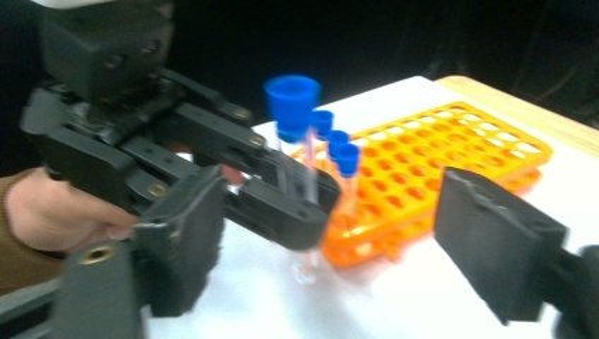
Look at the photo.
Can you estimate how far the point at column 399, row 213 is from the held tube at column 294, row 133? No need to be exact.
6 in
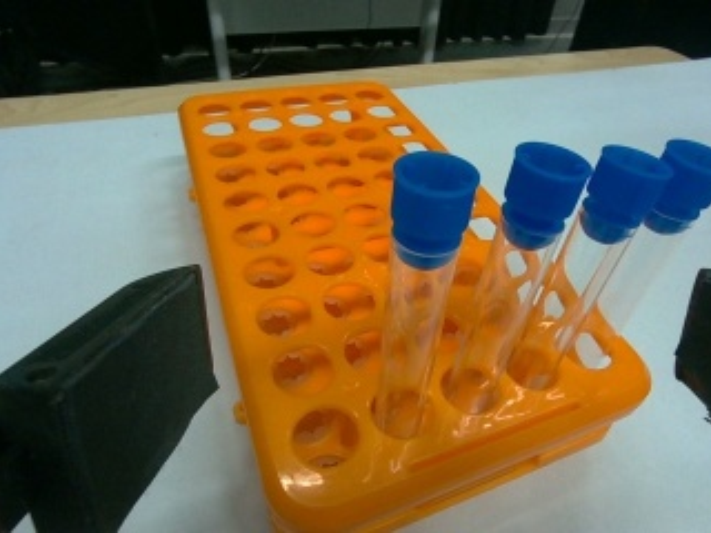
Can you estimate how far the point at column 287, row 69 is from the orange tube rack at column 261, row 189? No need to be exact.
76 in
